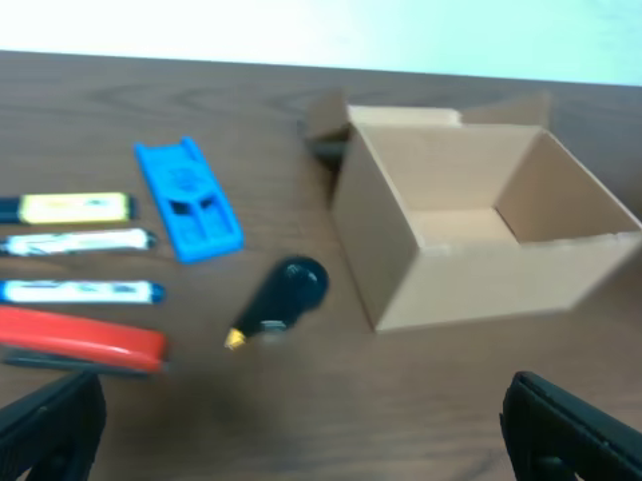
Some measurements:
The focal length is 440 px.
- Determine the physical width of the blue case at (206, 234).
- about 54mm
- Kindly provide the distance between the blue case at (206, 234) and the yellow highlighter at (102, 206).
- about 91mm
